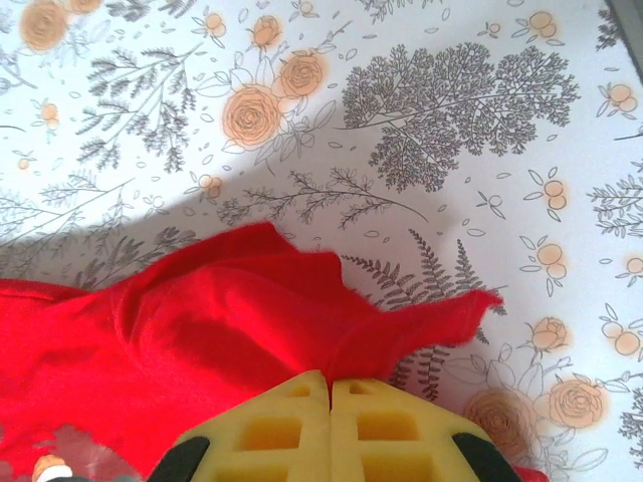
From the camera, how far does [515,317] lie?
8.64 inches

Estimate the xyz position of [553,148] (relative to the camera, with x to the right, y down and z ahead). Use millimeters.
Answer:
(128, -52, 218)

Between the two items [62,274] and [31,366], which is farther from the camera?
[62,274]

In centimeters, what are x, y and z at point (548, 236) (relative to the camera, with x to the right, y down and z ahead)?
(12.5, -0.2, 21.7)

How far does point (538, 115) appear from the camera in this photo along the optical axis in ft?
0.721

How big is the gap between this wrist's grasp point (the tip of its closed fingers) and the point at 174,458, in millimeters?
42

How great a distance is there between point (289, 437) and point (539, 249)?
0.642 ft

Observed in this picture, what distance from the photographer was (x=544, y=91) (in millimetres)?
220

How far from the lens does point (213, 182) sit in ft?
0.843

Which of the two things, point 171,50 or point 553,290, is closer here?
point 553,290

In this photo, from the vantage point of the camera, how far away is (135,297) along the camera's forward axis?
221mm

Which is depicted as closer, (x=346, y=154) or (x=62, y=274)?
(x=346, y=154)

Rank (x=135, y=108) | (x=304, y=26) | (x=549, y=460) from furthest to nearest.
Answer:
1. (x=135, y=108)
2. (x=304, y=26)
3. (x=549, y=460)

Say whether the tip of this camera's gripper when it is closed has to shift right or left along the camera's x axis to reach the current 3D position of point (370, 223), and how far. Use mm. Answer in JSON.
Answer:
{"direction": "right", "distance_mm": 26}

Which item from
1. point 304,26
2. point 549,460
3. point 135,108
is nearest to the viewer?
point 549,460

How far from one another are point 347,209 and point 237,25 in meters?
0.143

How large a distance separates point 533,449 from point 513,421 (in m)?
0.018

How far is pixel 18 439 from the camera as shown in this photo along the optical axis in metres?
0.267

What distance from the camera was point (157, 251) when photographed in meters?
0.264

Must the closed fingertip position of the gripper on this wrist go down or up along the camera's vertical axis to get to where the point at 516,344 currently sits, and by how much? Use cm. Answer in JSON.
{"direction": "down", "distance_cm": 2.3}

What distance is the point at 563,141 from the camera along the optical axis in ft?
0.712

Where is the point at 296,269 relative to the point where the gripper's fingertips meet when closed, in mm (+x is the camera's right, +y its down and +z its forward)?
(-16, -20, 125)

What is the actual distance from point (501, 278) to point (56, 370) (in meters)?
0.281

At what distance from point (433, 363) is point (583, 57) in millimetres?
192

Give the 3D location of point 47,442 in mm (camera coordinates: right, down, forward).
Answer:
(-189, 138, 265)

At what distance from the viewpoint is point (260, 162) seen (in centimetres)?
25.1

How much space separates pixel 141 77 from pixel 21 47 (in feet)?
0.346
